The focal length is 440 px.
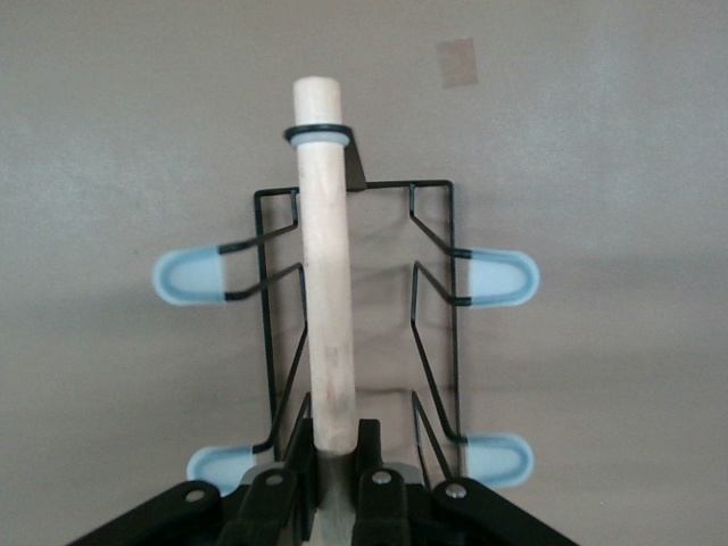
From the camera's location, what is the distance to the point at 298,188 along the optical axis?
0.965 ft

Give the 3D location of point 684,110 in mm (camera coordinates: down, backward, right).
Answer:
(-108, -282, 205)

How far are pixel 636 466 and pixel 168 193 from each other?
378 mm

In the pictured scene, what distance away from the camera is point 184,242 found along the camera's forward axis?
302mm

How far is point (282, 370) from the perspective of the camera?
1.018 ft

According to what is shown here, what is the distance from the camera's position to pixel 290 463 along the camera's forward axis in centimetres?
12.9

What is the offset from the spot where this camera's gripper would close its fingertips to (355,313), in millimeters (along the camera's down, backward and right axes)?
(-38, -140, 2)

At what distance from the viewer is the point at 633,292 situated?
0.973 feet

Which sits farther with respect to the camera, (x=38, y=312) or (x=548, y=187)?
(x=38, y=312)

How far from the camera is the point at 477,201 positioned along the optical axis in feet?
0.961

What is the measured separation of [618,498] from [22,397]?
43.8 cm

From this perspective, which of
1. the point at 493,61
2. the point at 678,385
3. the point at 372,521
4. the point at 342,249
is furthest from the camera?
the point at 678,385

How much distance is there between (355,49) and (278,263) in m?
0.149

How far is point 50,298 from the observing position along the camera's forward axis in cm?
30.9

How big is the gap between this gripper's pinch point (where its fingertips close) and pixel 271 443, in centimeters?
15.5

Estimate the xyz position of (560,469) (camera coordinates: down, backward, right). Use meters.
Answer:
(0.137, -0.312, 0.138)

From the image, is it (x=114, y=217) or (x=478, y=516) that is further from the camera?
(x=114, y=217)

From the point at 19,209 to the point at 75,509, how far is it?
223 mm

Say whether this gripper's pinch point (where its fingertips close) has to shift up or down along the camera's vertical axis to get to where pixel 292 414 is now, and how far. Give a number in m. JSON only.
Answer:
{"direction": "down", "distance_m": 0.035}

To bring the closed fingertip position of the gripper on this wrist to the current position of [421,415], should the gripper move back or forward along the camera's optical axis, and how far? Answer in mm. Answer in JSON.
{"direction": "forward", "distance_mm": 146}

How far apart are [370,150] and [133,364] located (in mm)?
224

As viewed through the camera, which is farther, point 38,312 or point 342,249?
point 38,312

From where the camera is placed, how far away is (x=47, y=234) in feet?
0.997

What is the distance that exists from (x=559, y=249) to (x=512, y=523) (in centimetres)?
23.2

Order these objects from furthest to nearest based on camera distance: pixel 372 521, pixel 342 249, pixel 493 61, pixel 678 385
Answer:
pixel 678 385 > pixel 493 61 > pixel 342 249 > pixel 372 521

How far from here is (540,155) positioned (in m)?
0.288

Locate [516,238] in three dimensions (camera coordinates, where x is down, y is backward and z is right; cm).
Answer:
(-2.7, -29.5, 10.0)
